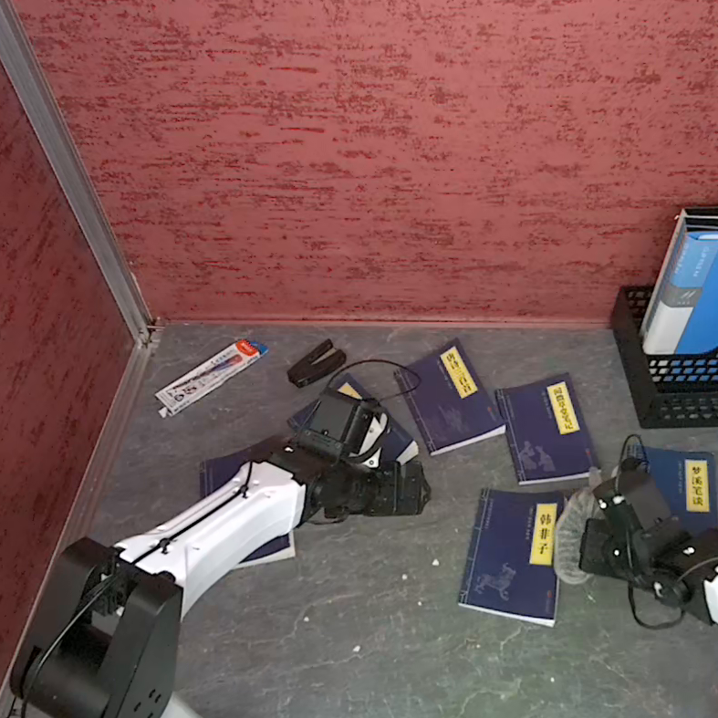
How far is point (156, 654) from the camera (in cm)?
45.3
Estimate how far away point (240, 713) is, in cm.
81.7
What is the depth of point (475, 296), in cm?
121.4
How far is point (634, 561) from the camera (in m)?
0.684
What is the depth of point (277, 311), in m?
1.246
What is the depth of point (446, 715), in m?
0.815
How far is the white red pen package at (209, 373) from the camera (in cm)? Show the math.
Edges: (158, 406), (260, 340)
True size ≈ 20.6 cm
Apparent size = √((260 − 158)² + (406 − 340)²) = 121 px
Focal length ≈ 660 px
Distance = focal length × true size ÷ apparent size = 660 × 20.6 ÷ 121 = 112.4 cm
